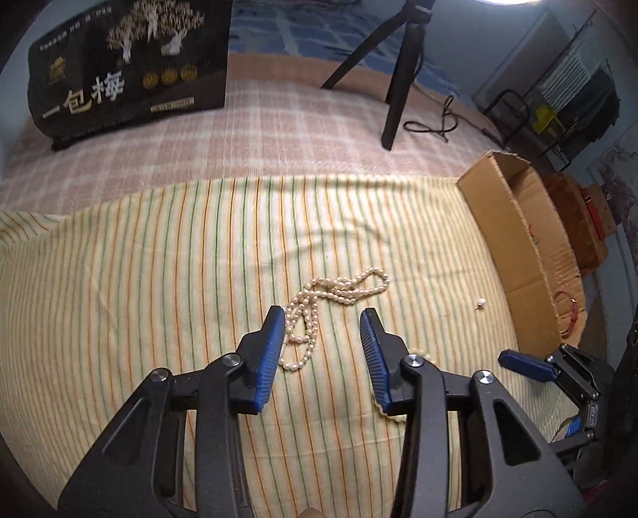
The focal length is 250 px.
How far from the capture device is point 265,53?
1.006 feet

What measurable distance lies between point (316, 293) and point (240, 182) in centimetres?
10.2

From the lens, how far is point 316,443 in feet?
0.41

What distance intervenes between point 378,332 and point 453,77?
210.5cm

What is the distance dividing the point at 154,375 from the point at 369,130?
0.30 m

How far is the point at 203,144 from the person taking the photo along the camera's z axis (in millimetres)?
188

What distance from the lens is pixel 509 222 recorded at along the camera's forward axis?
20.2 centimetres

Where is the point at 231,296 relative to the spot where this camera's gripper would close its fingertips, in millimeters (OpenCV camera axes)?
(-56, -6, 18)

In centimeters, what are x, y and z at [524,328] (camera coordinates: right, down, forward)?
(23.0, 8.7, 19.3)

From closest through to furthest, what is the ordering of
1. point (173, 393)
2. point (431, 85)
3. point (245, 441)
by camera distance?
point (173, 393) < point (245, 441) < point (431, 85)

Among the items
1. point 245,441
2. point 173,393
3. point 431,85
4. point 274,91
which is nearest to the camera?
point 173,393

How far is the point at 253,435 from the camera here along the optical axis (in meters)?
0.12

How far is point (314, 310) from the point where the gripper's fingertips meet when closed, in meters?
0.03

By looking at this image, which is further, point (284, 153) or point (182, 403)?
point (284, 153)

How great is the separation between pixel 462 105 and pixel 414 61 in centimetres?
37.0

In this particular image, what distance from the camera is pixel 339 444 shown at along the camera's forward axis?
5.00 inches

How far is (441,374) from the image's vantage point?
0.222ft

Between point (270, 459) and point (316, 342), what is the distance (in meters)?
0.09

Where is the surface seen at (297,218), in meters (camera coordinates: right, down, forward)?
(-0.017, -0.025, 0.183)

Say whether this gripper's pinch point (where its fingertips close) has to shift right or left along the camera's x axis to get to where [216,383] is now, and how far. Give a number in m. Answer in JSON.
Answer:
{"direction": "left", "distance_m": 0.032}

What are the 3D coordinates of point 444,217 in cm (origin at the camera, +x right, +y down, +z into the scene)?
(12.9, -3.5, 23.0)

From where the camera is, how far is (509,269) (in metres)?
0.21

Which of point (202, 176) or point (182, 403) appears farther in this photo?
point (202, 176)

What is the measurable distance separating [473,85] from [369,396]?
2264mm

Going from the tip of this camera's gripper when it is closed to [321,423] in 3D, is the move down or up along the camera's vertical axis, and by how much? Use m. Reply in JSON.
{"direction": "down", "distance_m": 0.077}

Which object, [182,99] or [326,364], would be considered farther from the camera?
[182,99]

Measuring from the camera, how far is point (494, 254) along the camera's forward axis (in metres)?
0.23
